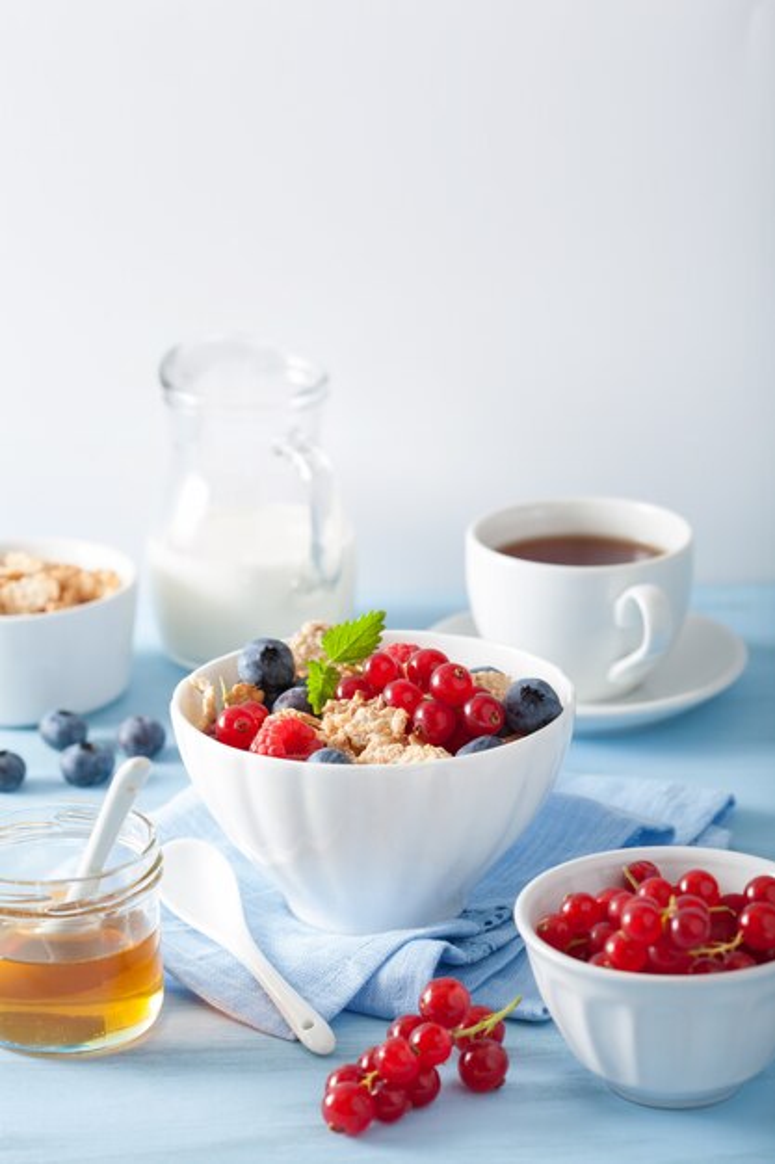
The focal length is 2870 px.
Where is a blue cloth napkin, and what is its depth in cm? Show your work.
Location: (445, 943)
Opposite edges: (177, 977), (723, 820)
Size in pixels = √((723 - 177)² + (977 - 820)²) = 568 px
Physical size ≈ 20.4 cm
Distance from the camera = focal length · physical size / size in pixels = 2870 · 20.4 / 568 = 103.1 cm
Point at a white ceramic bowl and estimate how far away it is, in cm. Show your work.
Location: (376, 809)
Opposite edges: (220, 824), (551, 783)
Size in pixels = √((551 - 220)² + (824 - 783)²) = 334 px
Physical size ≈ 11.7 cm
Distance from the camera = focal length · physical size / size in pixels = 2870 · 11.7 / 334 = 100.5 cm
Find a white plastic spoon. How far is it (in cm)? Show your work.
Location: (227, 928)
Opposite edges: (168, 843), (328, 1053)
Size in pixels = √((328 - 168)² + (1053 - 843)²) = 264 px
Physical size ≈ 9.6 cm
Distance from the camera = focal length · physical size / size in pixels = 2870 · 9.6 / 264 = 104.4 cm
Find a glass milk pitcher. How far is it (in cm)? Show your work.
Location: (246, 501)
Opposite edges: (235, 649), (246, 337)
Size in pixels = √((246 - 235)² + (649 - 337)²) = 312 px
Physical size ≈ 14.2 cm
Distance from the camera = focal length · physical size / size in pixels = 2870 · 14.2 / 312 = 130.6 cm
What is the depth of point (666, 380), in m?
1.408
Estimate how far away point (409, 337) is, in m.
1.393
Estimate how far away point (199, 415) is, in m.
1.303
